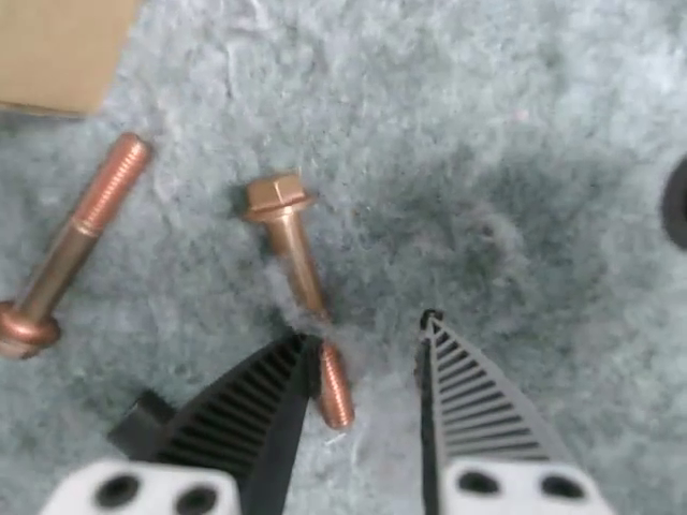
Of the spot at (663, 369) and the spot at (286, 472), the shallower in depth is the spot at (286, 472).
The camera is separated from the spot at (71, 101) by 4.8 inches.
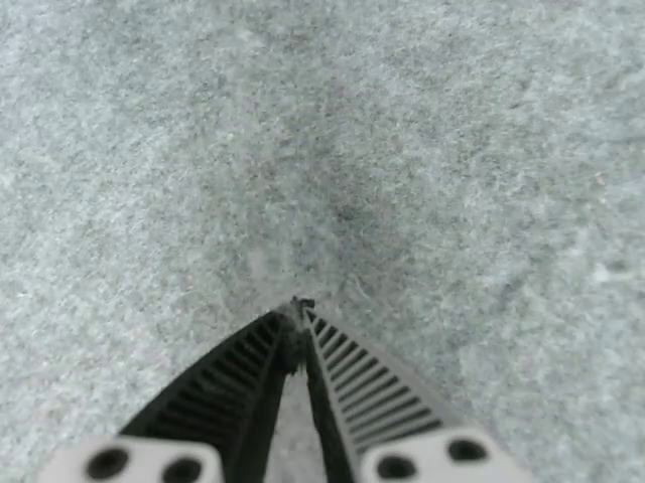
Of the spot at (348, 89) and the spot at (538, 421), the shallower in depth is the spot at (538, 421).
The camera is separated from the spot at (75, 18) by 8.5 inches.
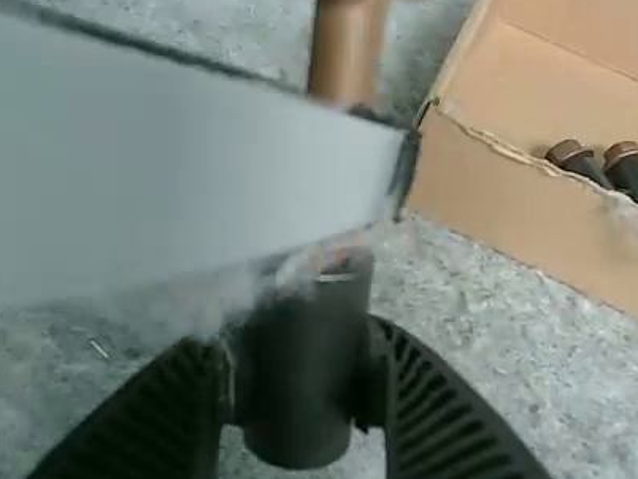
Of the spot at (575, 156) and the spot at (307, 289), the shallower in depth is the spot at (307, 289).
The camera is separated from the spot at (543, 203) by 9.3 inches.
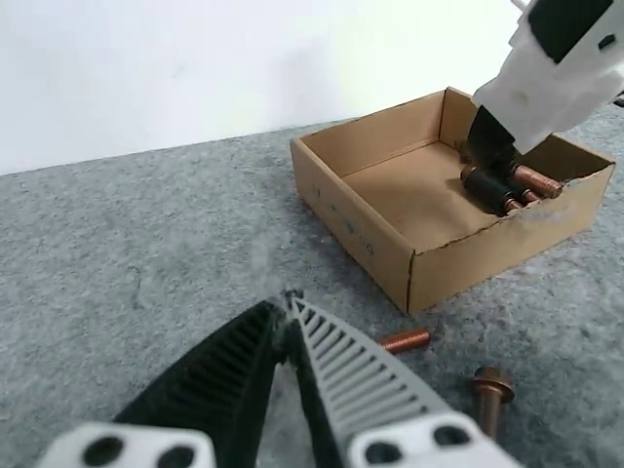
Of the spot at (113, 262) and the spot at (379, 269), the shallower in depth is the spot at (379, 269).
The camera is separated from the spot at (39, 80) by 15.5 inches.
